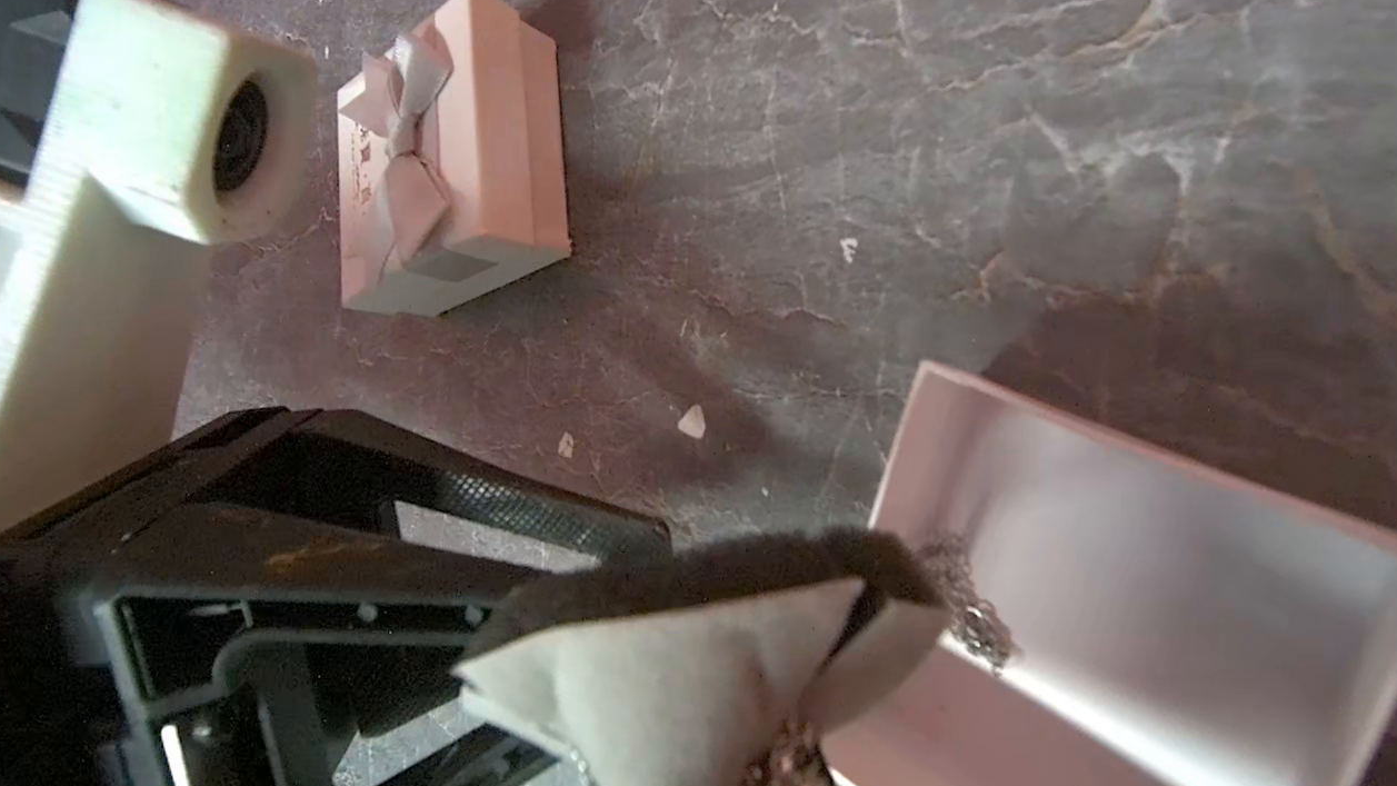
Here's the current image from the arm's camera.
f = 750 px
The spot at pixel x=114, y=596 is 124 millimetres above the table.
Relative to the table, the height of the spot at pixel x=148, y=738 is 119 millimetres.
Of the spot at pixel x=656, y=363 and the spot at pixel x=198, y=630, the spot at pixel x=198, y=630 is higher.
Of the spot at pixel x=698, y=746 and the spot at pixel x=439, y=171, the spot at pixel x=439, y=171 is lower.
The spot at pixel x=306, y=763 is 97 millimetres above the table.
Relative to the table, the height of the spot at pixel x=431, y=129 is 38 millimetres.
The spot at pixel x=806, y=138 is 0 millimetres above the table.
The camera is 162 millimetres above the table.
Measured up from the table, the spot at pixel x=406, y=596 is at 94 millimetres.
